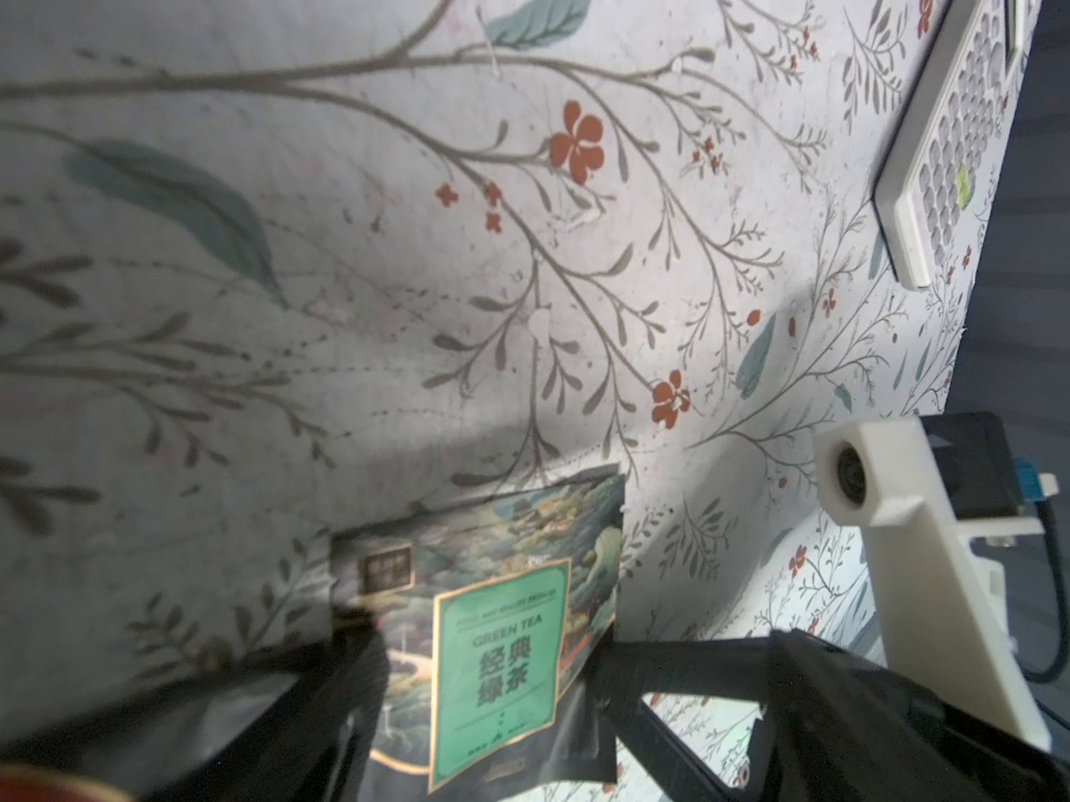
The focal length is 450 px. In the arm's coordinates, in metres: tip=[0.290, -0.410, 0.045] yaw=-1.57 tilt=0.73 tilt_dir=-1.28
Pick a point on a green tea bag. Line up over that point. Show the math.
Green tea bag: pixel (499, 665)
Spot straight below the gripper: (500, 588)
Gap right in the picture ≈ -0.002 m
Gap up in the picture ≈ -0.023 m
Picture right, in the arm's axes = (cos(yaw), sin(yaw)) = (cos(-1.57), sin(-1.57)) = (0.001, -1.000)
Picture up, in the arm's axes = (-sin(yaw), cos(yaw)) = (1.000, 0.001)
Move = gap right × picture right + gap up × picture up = -0.002 × (0.001, -1.000) + (-0.023) × (1.000, 0.001) = (-0.023, 0.002) m
Target = tip + move = (0.290, -0.410) + (-0.023, 0.002) = (0.267, -0.408) m
Distance to move = √((-0.023)² + 0.002²) = 0.023 m
Already lined up (within 0.02 m)? 0.023 ≥ 0.02, so no
